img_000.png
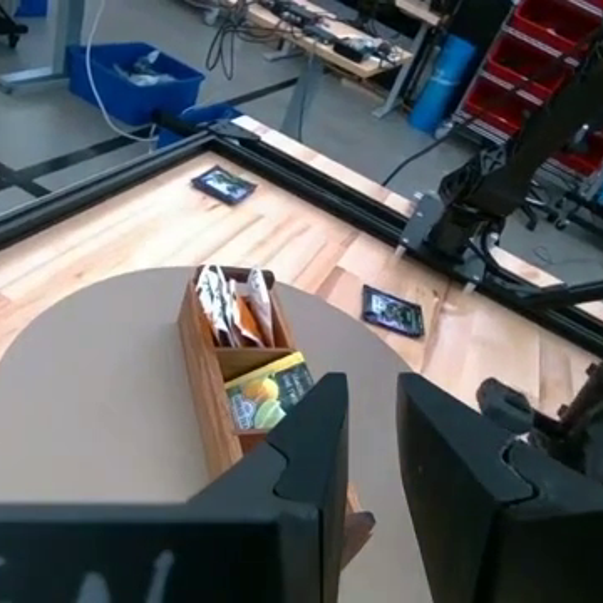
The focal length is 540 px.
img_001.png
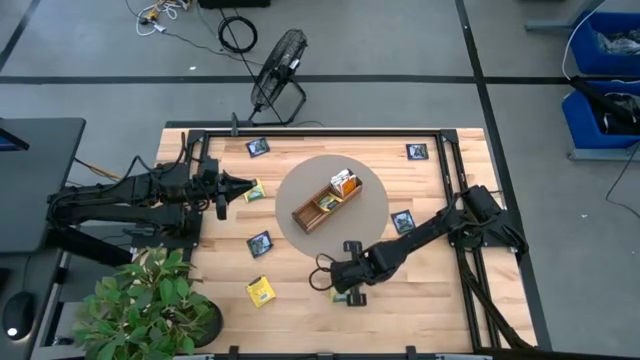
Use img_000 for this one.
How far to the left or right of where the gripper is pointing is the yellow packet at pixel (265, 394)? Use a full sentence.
Relative to the jaws, the side-to-side position of the yellow packet at pixel (265, 394) is 5.5 centimeters to the left.
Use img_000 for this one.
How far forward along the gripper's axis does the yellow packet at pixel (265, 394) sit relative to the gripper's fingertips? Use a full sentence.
Depth-wise, along the approach, the yellow packet at pixel (265, 394) lies in front of the fingers by 26.5 centimeters.
